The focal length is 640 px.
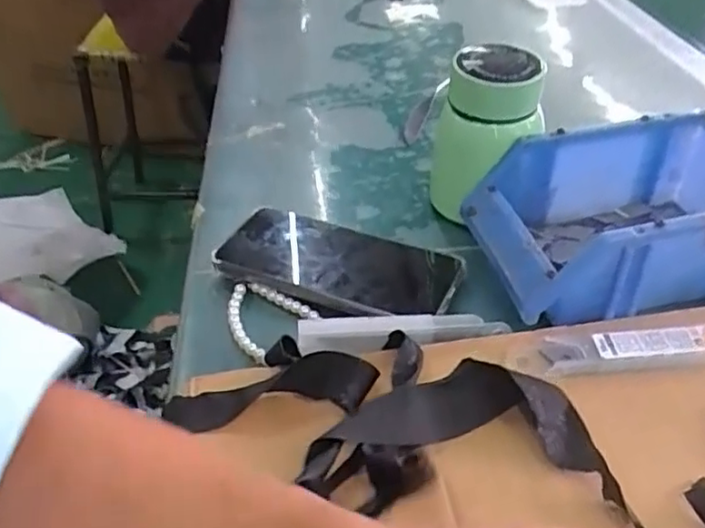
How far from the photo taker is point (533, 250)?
404 mm

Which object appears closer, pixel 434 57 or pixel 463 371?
pixel 463 371

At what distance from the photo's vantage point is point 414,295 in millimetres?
416

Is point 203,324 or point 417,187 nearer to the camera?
point 203,324

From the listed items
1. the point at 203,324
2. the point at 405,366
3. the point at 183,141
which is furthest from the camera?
the point at 183,141

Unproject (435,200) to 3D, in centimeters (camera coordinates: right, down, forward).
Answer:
(6.6, -5.1, 51.1)

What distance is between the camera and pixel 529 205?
1.539 feet

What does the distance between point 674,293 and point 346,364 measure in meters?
0.21

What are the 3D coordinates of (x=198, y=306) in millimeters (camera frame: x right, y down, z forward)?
(-106, 29, 436)

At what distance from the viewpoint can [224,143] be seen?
634mm

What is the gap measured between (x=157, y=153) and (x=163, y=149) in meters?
0.05

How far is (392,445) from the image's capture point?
12.36 inches

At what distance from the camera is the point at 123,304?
1.63m

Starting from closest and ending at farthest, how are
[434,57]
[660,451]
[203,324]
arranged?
[660,451], [203,324], [434,57]

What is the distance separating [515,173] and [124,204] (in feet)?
5.34

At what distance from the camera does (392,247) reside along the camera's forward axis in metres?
0.45

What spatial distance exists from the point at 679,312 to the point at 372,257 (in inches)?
7.69

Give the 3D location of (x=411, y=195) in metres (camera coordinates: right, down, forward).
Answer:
(0.048, -0.057, 0.532)

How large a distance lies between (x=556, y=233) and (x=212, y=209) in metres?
0.27

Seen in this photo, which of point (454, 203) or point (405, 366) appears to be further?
point (454, 203)

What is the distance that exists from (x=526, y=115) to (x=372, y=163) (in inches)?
6.30

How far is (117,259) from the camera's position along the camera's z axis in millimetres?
1602

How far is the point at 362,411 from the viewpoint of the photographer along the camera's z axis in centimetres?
32.9
